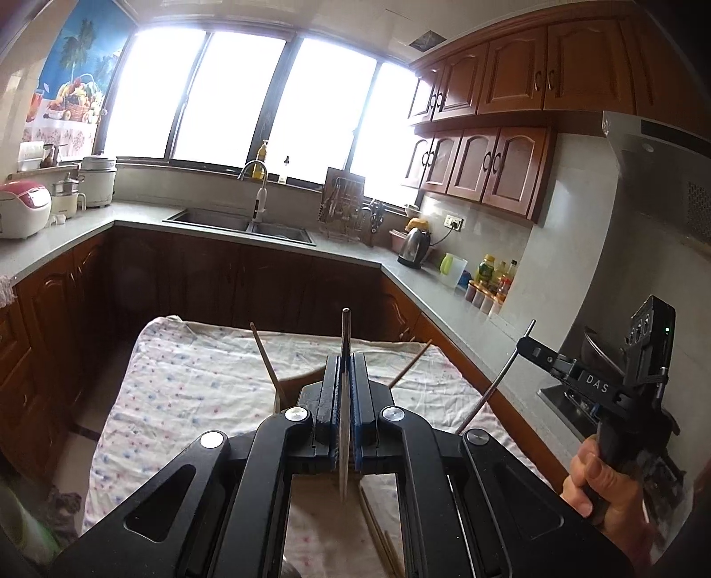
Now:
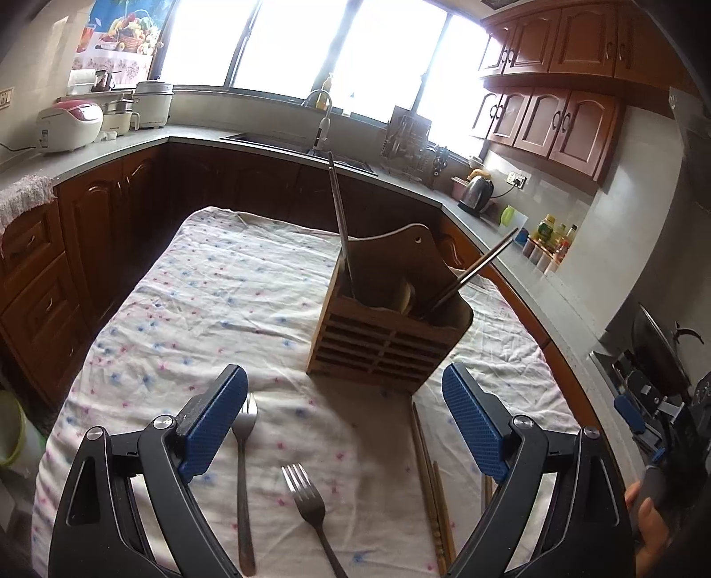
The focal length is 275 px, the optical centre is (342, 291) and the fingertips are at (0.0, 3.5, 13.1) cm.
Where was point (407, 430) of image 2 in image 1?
[358, 510]
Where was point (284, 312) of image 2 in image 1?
[241, 426]
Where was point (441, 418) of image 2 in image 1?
[387, 495]
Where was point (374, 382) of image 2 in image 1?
[324, 477]
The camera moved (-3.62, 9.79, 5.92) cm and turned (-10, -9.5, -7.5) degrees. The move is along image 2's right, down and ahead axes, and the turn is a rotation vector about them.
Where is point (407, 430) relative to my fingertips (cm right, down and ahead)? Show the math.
Same point in image 1: (358, 510)
Lens distortion: too large to triangulate
Depth ~ 28.1 cm
Right of the camera ~ 7.5 cm
Down from the camera ~ 15.9 cm
Offset = (right, down, depth) - fingertips = (7.5, 15.9, 28.1) - (0.0, 3.5, 13.1) = (7.5, 12.4, 15.0) cm
Between the fingers? no
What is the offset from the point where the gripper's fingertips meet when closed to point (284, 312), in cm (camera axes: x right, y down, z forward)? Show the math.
Same point in image 1: (241, 426)
Lens distortion: too large to triangulate
Depth ~ 37.8 cm
Right of the camera = (x - centre x) * depth / focal length = (284 - 342) * 37.8 / 275 = -8.0 cm
Down from the camera = (y - centre y) * depth / focal length = (312 - 291) * 37.8 / 275 = 2.9 cm
Offset = (right, down, depth) - fingertips = (-8.0, 2.9, 37.8) - (0.0, 3.5, 13.1) = (-8.0, -0.6, 24.7) cm
Between the fingers? no
